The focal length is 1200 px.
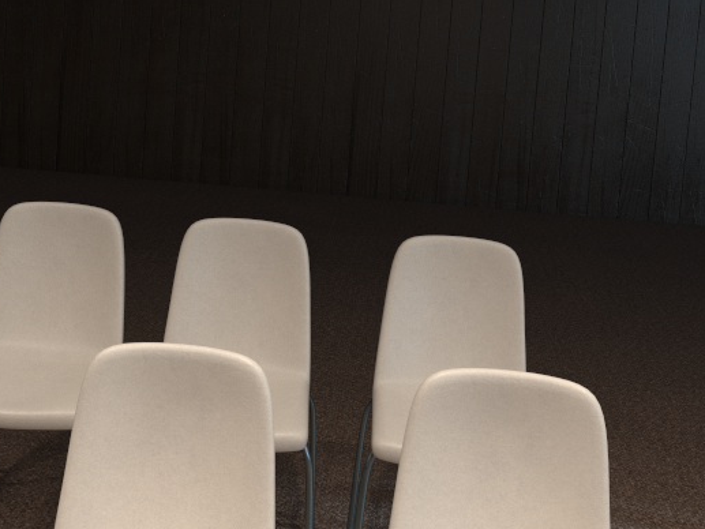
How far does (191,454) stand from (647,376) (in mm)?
3296

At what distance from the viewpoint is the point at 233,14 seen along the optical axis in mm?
8366

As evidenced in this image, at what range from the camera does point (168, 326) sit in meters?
3.52

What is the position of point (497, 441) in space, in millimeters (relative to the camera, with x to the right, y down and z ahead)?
(280, 337, 2440)

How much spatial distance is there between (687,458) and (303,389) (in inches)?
67.7

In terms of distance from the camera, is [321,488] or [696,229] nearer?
[321,488]

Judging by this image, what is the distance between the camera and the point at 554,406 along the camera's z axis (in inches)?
94.7

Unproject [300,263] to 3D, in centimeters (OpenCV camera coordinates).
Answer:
(-15, 0, 351)

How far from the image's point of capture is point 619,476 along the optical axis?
428cm

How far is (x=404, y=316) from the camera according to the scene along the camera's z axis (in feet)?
11.6

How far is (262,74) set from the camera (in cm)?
847

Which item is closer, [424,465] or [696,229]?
[424,465]

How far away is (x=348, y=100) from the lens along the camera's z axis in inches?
335

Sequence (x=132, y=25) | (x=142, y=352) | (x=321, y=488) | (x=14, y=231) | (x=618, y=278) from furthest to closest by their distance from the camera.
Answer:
1. (x=132, y=25)
2. (x=618, y=278)
3. (x=321, y=488)
4. (x=14, y=231)
5. (x=142, y=352)

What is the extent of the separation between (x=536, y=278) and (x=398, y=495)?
14.8ft

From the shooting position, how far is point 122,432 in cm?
241

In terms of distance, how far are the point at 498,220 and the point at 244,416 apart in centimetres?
603

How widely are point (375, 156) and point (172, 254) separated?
238cm

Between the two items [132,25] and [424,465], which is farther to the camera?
[132,25]

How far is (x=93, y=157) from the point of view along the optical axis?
8.65 m

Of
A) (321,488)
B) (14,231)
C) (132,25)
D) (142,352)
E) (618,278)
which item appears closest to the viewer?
(142,352)

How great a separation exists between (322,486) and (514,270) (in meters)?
1.01

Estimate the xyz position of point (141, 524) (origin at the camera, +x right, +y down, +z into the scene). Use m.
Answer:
(-0.41, 0.50, 2.42)
